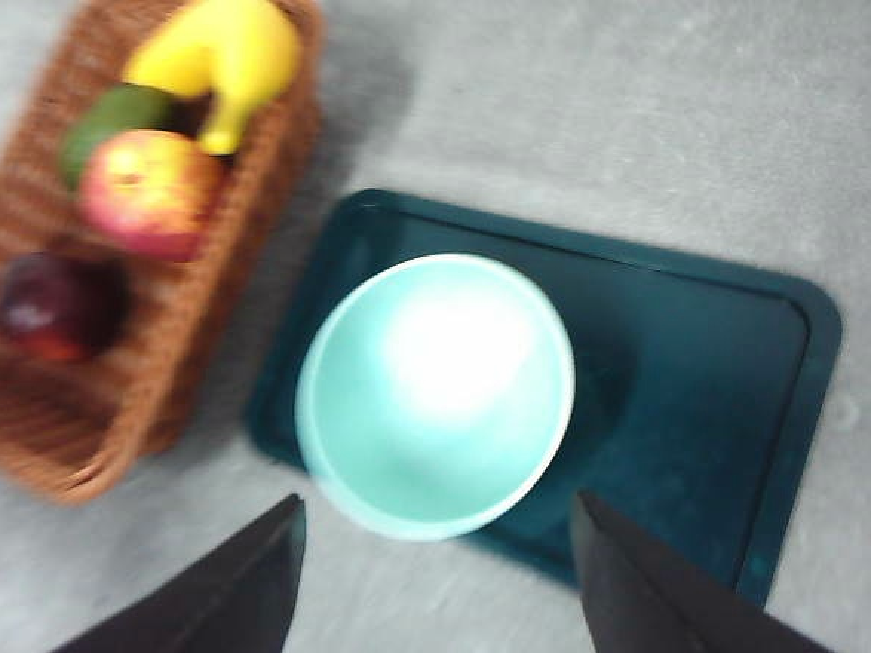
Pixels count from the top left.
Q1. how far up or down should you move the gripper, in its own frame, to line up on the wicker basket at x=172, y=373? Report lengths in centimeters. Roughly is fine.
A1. down by 6

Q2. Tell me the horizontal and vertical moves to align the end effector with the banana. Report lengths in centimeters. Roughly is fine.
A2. left by 10; up by 9

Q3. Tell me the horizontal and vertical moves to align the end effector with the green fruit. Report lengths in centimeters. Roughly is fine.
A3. left by 18; up by 6

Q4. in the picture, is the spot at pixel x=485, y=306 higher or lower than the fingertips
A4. higher

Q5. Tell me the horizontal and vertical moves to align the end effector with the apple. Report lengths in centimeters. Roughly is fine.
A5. left by 15; up by 2

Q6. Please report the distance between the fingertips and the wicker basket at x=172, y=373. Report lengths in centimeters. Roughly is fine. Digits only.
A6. 24

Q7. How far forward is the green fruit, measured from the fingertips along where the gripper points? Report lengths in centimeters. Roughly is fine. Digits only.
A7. 30

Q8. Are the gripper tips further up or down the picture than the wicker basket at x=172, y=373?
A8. down

